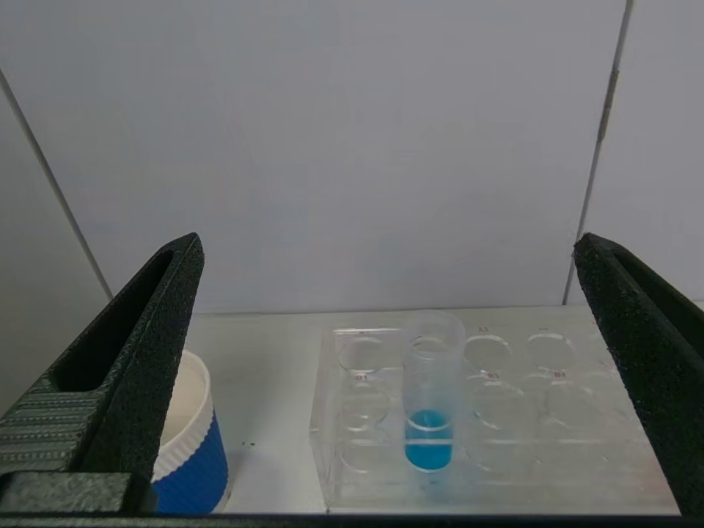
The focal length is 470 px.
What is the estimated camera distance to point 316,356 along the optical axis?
1.340 feet

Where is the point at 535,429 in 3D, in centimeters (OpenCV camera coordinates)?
(12.1, 10.9, 31.3)

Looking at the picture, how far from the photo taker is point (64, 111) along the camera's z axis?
1.150 ft

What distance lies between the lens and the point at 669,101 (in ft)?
1.03

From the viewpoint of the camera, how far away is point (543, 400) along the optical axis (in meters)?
0.33

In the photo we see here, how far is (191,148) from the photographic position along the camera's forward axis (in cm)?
35.8

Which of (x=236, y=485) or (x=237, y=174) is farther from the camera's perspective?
(x=237, y=174)

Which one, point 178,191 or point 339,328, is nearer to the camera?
point 178,191

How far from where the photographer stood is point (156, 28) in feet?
1.01

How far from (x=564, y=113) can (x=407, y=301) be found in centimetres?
19.6

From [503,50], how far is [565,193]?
12.0cm

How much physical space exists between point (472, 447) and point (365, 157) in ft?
0.70

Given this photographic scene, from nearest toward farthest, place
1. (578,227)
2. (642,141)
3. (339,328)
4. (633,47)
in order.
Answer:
(633,47) → (642,141) → (578,227) → (339,328)

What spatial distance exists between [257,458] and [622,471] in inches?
9.43

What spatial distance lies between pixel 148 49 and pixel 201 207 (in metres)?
0.12

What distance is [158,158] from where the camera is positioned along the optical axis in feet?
1.20

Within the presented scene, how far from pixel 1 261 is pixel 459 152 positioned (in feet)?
1.47

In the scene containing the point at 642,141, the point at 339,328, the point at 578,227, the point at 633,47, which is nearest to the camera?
the point at 633,47

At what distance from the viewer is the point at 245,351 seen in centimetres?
42.5

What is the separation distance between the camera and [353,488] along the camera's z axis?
1.000 feet

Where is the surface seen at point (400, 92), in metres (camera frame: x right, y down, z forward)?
(0.033, -0.117, 0.321)

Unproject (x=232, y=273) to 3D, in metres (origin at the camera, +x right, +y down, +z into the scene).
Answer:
(-0.109, 0.009, 0.429)

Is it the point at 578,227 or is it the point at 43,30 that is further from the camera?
the point at 578,227
